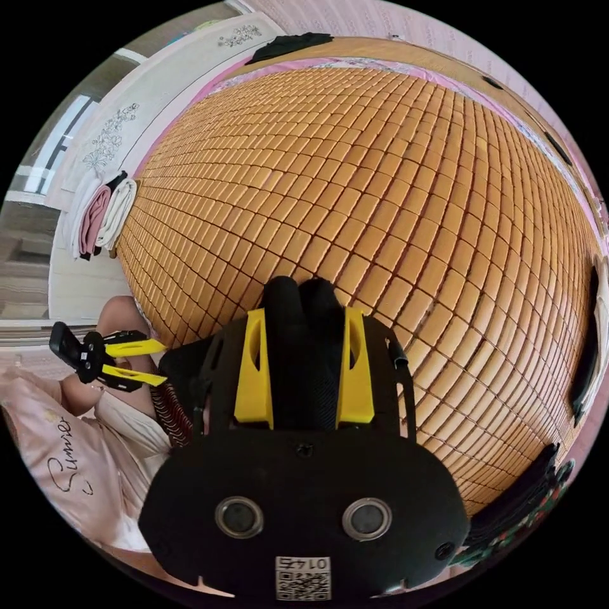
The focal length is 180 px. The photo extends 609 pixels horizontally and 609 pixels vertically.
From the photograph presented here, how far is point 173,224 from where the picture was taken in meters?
0.267

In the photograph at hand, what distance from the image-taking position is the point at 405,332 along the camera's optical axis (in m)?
0.149

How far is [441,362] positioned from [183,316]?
33.7cm

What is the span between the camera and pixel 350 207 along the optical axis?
0.567ft

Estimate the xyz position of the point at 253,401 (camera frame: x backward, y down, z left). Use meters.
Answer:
(-0.063, 0.036, 0.020)

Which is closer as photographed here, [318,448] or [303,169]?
[318,448]

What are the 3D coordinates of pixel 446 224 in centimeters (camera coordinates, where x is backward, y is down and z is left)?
(-13.9, -8.9, -14.7)

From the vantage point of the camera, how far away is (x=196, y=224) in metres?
0.242

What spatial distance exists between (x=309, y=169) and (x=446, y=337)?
250 mm

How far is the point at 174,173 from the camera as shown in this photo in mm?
300

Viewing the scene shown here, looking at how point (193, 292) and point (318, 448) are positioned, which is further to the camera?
point (193, 292)

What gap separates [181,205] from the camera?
264mm

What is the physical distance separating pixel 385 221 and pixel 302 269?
4.01 inches

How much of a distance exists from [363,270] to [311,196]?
0.366ft

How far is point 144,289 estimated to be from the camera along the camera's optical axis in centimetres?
29.1

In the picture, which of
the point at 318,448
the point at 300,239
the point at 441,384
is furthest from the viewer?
the point at 300,239

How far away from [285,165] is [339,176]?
0.084m

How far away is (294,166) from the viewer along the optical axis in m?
0.198

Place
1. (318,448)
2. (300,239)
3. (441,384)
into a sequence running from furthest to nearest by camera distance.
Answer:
(300,239) > (441,384) > (318,448)

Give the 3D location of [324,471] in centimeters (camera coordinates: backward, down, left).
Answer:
(-3.8, 4.6, -0.6)

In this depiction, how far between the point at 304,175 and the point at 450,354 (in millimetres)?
264

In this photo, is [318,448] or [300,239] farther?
[300,239]

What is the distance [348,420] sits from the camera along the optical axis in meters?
0.057
